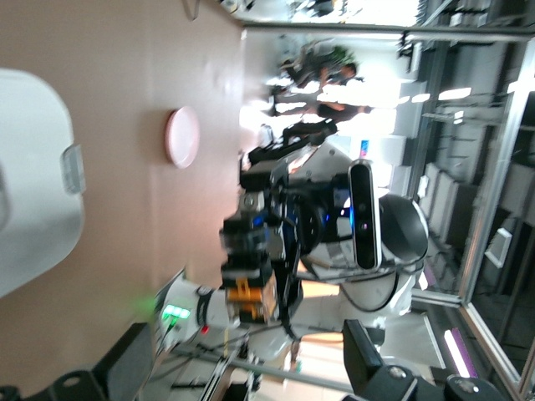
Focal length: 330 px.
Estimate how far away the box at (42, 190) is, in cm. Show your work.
Real size ≈ 24.3 cm
Endpoints: (42, 80), (42, 273)
Size in pixels = 273 − 80 = 193 px
Distance from the camera = focal length × real size / size in pixels = 330 × 24.3 / 193 = 41.5 cm
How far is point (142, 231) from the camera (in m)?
0.910
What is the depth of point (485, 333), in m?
1.219
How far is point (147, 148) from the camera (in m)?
0.881
